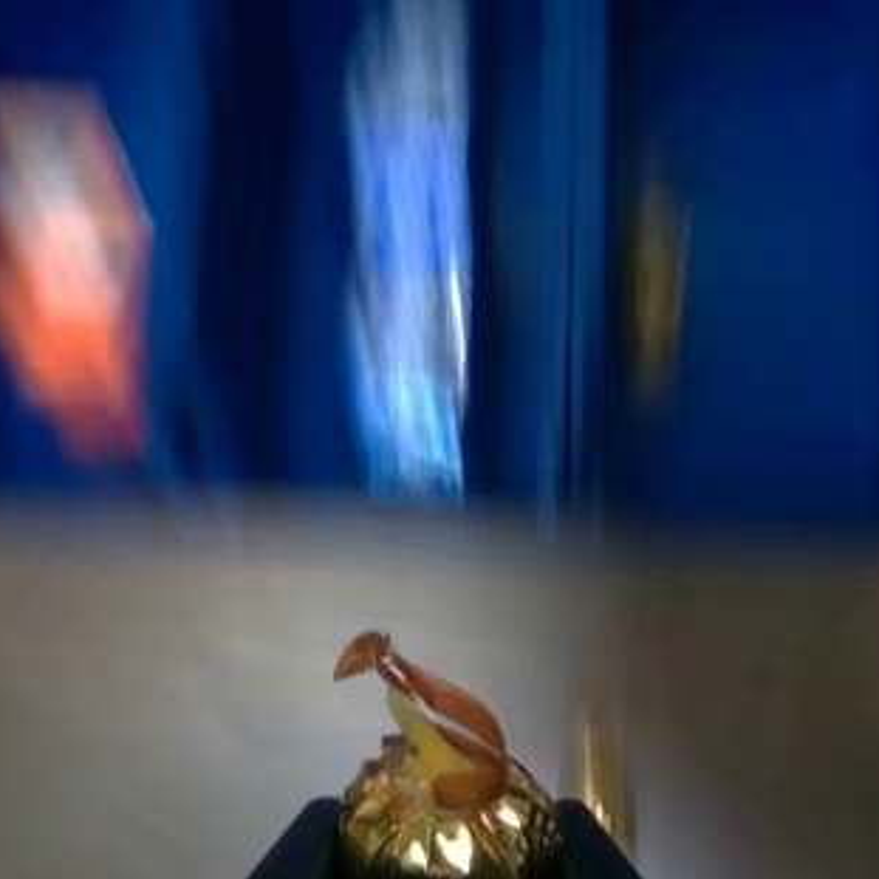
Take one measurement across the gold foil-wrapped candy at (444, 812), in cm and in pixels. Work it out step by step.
Physical size ~ 1.9 cm
Edge pixels: (343, 815), (552, 810)
Size in pixels = sqrt((552 - 343)**2 + (815 - 810)**2) = 209 px
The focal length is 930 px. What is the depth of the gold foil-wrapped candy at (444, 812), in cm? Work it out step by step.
Distance from the camera = focal length * physical size / size in pixels = 930 * 1.9 / 209 = 8.5 cm
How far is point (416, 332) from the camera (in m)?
0.263
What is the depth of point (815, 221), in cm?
29.2
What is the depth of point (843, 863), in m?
0.266
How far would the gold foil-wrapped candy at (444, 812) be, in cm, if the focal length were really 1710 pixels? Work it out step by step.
Distance from the camera = focal length * physical size / size in pixels = 1710 * 1.9 / 209 = 15.5 cm
